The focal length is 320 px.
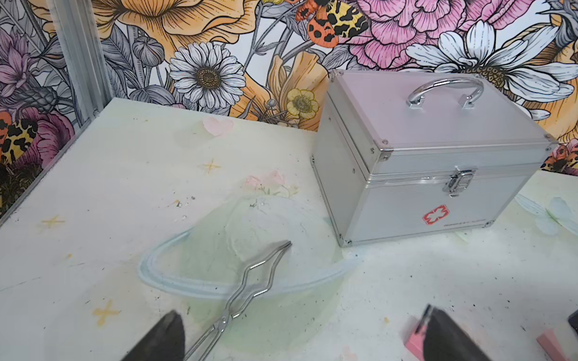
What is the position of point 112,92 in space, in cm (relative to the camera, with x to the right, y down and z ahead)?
(-31.8, -15.2, 58.8)

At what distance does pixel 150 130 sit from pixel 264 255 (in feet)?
0.920

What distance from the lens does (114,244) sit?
394 mm

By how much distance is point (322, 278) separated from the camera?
398 mm

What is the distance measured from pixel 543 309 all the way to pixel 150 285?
0.477 meters

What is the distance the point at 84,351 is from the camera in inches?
12.65

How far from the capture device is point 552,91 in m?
0.508

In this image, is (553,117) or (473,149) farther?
(553,117)

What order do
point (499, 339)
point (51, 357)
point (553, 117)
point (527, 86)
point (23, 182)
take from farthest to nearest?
point (553, 117), point (527, 86), point (23, 182), point (499, 339), point (51, 357)

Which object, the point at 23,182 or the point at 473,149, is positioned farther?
the point at 23,182

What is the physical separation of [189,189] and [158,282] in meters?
0.130

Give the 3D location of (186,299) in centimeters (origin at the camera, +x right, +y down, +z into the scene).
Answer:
(-10.9, 11.7, 36.2)

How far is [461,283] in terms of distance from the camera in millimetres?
416

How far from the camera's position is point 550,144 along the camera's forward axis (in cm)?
36.9

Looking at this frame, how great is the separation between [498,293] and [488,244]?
0.243 feet

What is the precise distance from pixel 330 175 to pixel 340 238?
0.268 ft

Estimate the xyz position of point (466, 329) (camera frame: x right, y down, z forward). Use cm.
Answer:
(20.7, 16.0, 37.8)

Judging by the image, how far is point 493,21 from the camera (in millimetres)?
444

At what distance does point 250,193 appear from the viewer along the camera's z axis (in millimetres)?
471

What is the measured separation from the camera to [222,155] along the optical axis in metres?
0.514

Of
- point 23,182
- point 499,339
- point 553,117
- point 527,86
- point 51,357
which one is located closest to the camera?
point 51,357

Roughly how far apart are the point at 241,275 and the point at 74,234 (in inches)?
7.87

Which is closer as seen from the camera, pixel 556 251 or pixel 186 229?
pixel 186 229
